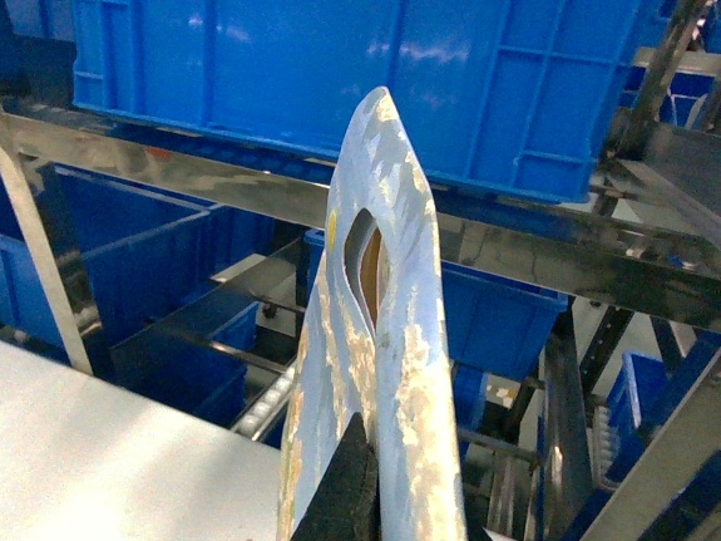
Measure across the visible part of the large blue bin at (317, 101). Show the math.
True span: about 40.8 cm
Edges: (75, 101), (616, 101)
Apparent span = 616 - 75 = 541 px
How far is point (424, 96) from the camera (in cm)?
31.9
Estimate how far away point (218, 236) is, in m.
1.092
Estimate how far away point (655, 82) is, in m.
0.825
